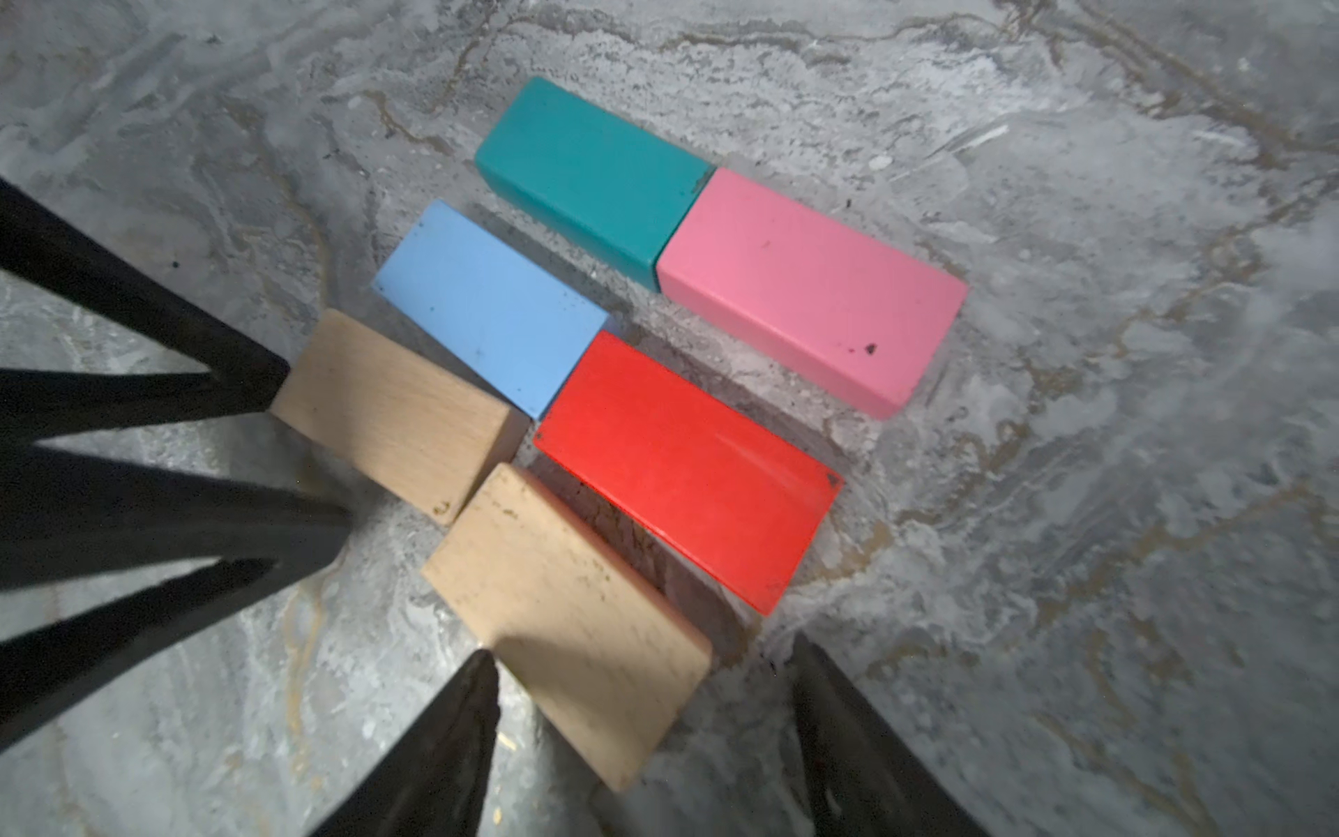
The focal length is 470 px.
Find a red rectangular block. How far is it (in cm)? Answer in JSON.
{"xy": [727, 492], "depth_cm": 9.2}
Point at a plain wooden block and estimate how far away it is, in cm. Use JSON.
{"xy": [593, 640], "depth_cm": 8.9}
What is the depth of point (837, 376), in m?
0.097
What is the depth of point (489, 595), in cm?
9.5
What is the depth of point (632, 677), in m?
0.087
